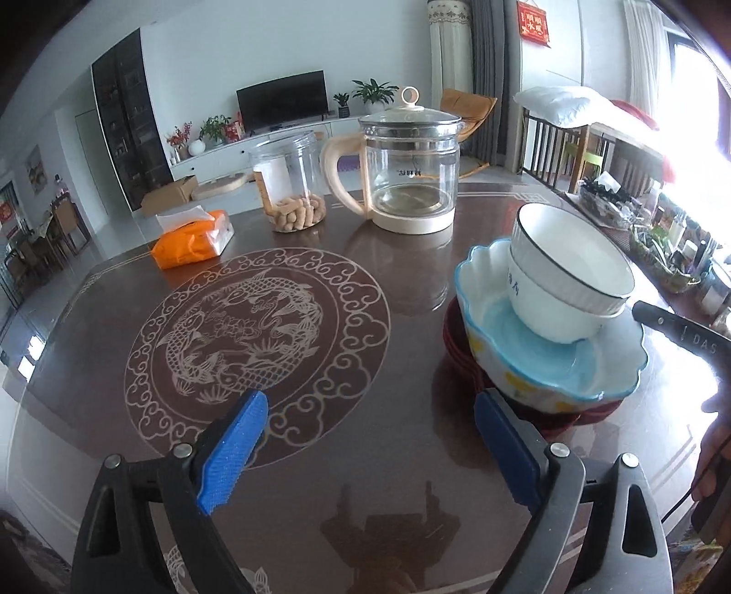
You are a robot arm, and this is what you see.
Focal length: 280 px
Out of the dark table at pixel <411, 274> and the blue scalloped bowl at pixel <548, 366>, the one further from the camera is the dark table.
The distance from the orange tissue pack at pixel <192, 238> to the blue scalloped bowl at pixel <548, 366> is 20.2 inches.
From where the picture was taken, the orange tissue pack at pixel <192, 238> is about 15.5 inches away.
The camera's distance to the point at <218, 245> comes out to 16.2 inches.
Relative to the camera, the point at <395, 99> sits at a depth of 81.9 inches.
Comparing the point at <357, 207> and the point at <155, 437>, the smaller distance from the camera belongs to the point at <155, 437>.
